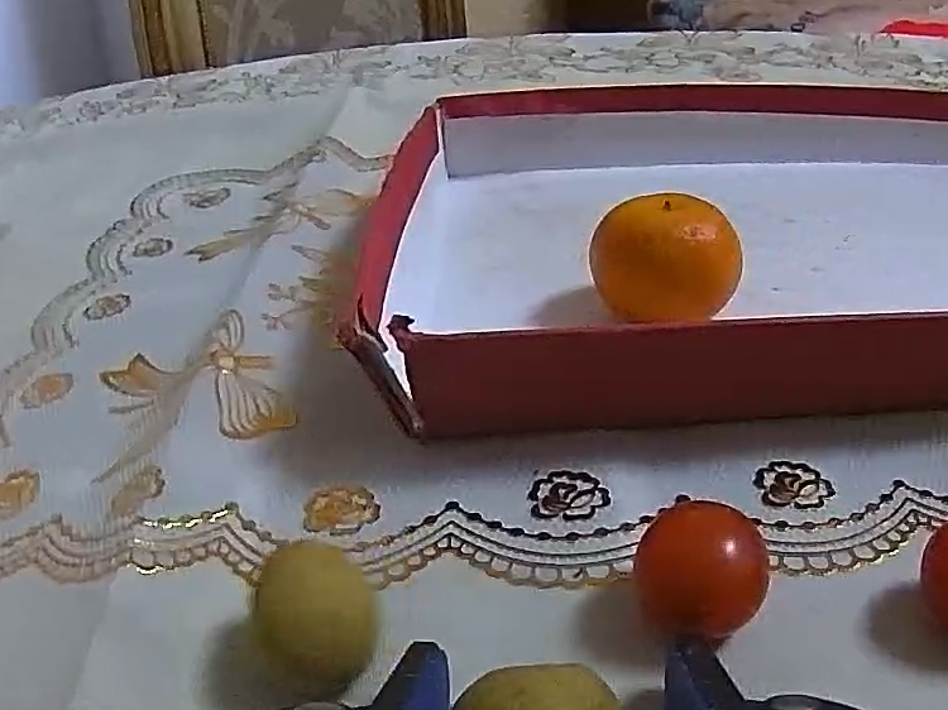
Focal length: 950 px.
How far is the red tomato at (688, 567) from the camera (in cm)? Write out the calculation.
Actual span ≈ 2.6 cm
Edges: (635, 561), (768, 577)
Apparent span = sqrt((768 - 635)^2 + (577 - 561)^2) = 134 px
Depth = focal length * actual span / apparent span = 950 * 2.6 / 134 = 18.4 cm
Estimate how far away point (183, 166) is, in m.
0.442
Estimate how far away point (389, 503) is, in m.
0.223
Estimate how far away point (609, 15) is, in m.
1.223
